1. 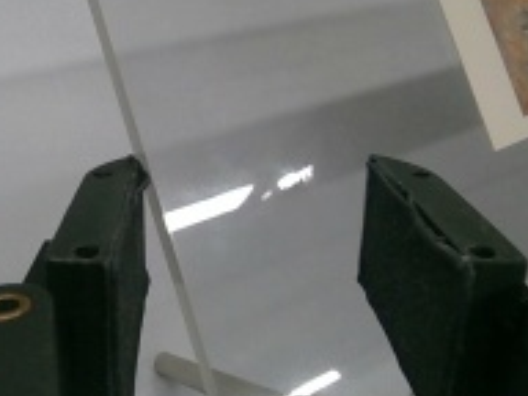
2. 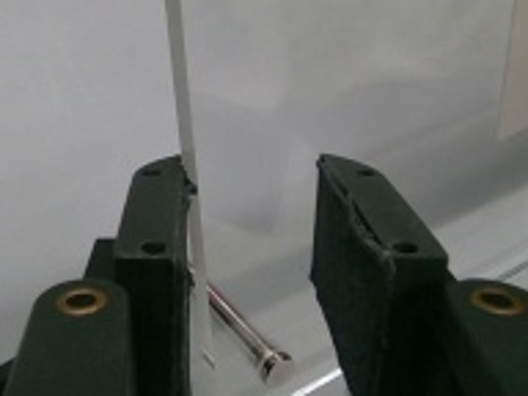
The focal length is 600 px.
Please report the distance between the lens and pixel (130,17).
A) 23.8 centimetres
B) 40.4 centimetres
A) 23.8 centimetres
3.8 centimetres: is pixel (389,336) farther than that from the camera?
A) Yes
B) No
A) Yes
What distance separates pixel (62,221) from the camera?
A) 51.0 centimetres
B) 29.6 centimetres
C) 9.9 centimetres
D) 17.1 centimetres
D) 17.1 centimetres
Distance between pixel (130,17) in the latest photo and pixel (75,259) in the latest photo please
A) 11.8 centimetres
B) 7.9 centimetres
A) 11.8 centimetres
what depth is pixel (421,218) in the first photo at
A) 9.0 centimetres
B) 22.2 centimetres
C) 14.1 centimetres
A) 9.0 centimetres
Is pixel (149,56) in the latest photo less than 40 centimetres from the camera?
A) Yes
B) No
A) Yes
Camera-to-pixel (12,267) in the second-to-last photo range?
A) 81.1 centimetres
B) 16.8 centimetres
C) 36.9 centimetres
B) 16.8 centimetres
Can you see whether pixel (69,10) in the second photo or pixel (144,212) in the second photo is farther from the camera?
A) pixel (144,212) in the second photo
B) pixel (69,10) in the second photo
B) pixel (69,10) in the second photo
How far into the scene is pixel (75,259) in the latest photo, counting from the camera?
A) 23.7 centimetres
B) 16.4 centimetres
B) 16.4 centimetres
